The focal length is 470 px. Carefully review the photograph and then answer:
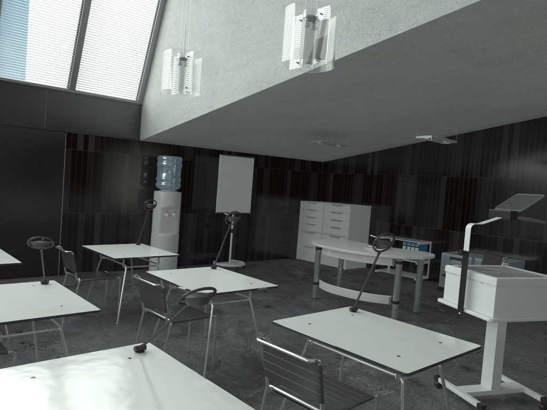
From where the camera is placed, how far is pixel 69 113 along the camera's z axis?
6.48 metres

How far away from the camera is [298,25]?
3053 millimetres

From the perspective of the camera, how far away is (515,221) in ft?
22.6

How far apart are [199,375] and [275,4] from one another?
4.12 m

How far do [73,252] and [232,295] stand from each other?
2.41 meters

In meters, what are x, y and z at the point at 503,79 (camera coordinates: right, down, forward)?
(2.42, -1.32, 4.98)

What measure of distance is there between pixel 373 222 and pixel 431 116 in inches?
114

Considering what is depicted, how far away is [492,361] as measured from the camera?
3.35 meters

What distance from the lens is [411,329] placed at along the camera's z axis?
2.73 m

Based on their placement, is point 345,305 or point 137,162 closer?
point 345,305

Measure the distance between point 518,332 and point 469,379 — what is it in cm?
179

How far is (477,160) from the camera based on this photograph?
24.1 feet

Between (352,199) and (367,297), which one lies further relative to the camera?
(352,199)

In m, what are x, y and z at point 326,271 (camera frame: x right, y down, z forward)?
(0.91, 1.16, 8.18)

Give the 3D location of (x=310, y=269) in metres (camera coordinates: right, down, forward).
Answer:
(0.65, 1.13, 8.35)

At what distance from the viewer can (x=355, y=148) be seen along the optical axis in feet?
27.8

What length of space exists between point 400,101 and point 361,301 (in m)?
2.56

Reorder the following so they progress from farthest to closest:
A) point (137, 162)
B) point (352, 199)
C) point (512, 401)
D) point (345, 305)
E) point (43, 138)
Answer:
point (352, 199) > point (137, 162) > point (43, 138) > point (345, 305) > point (512, 401)

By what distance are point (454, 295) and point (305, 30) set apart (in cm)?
211

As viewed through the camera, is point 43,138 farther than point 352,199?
No

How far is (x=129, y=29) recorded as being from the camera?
663cm

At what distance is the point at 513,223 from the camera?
691cm

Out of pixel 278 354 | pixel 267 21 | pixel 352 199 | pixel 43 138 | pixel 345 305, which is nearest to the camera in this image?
pixel 278 354
